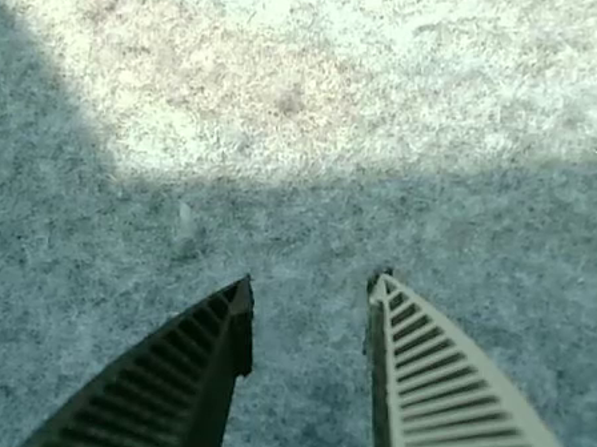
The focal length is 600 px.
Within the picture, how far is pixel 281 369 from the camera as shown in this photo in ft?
0.488

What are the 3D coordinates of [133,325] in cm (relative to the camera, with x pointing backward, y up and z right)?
(-15.7, -2.7, -4.3)

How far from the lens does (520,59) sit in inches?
5.88

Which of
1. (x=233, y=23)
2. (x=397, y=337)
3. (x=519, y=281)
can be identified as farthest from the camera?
(x=233, y=23)

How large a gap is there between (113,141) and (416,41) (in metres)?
0.086

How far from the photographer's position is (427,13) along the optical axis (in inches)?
6.14

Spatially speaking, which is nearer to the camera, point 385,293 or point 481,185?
point 385,293

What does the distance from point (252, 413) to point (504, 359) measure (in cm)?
6.1

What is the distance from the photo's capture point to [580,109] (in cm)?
14.5

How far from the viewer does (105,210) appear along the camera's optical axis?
16.4 centimetres

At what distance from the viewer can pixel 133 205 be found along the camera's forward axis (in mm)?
162

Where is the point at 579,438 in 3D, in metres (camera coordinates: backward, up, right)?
(-0.133, -0.046, 0.060)

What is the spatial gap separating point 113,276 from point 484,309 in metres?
0.094

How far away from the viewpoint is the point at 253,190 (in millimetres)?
157

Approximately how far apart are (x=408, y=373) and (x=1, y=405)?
121 mm

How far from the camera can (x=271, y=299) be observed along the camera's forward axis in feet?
0.498

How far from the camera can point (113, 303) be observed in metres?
0.159

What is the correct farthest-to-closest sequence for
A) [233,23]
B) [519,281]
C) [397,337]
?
[233,23] > [519,281] > [397,337]

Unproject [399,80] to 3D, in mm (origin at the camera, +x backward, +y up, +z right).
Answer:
(-155, 37, 26)

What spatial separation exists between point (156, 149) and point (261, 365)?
0.212ft

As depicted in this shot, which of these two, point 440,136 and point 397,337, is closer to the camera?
point 397,337

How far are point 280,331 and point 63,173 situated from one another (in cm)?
7.7

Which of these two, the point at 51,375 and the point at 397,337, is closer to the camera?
the point at 397,337
